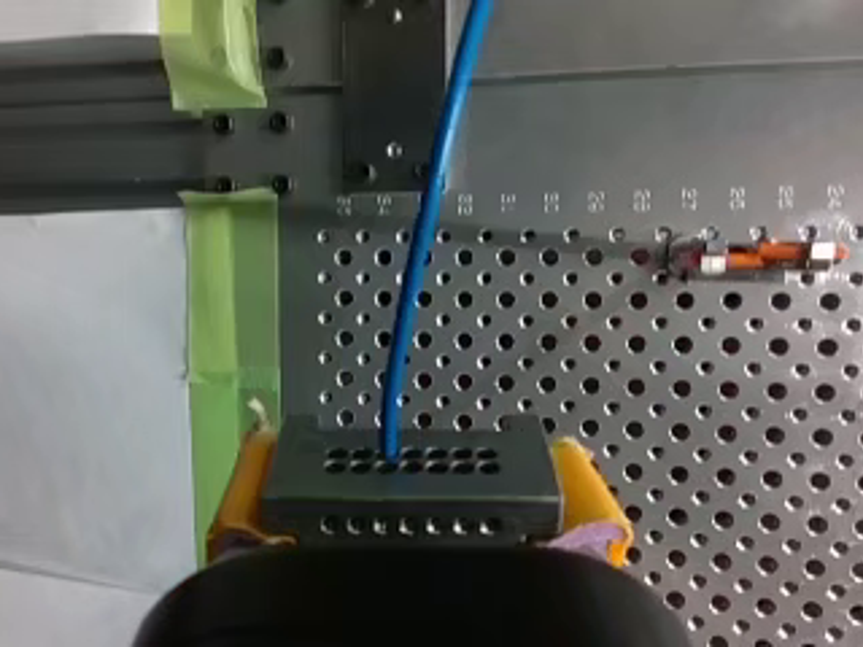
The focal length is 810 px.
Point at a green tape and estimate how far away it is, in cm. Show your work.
Location: (209, 28)
Edges: (164, 57), (258, 49)
Span in pixels = √((258 − 164)² + (57 − 49)²) = 94 px
Physical span ≈ 4.7 cm
Depth = focal length × physical span ÷ span in pixels = 810 × 4.7 ÷ 94 = 40.5 cm
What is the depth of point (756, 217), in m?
0.359
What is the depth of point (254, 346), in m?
0.416
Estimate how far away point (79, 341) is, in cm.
43.9
